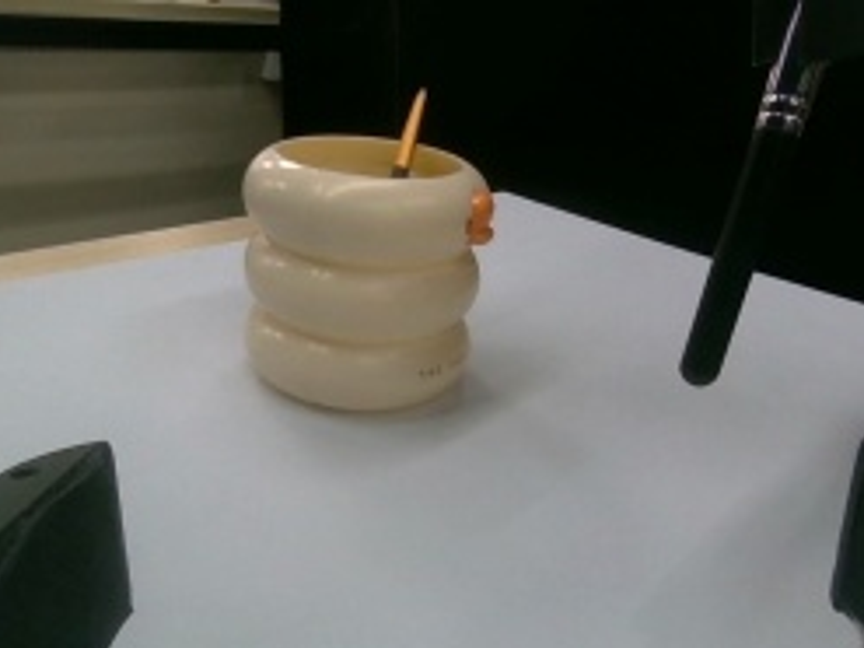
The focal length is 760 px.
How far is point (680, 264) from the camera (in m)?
0.56
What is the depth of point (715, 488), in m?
0.30
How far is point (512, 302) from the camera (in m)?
0.46
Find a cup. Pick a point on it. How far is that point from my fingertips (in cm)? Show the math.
Where the fingertips would meet: at (466, 471), depth ≈ 11.4 cm
Cup: at (362, 267), depth ≈ 29.5 cm
Ahead = object depth - fingertip depth = 29.5 - 11.4 = 18.1 cm
Right of the fingertips ≈ -2.5 cm
Down from the fingertips ≈ -6.7 cm
Total distance = sqrt(ahead^2 + right^2 + down^2) = sqrt(18.1^2 + (-2.5)^2 + (-6.7)^2) = 19.5 cm
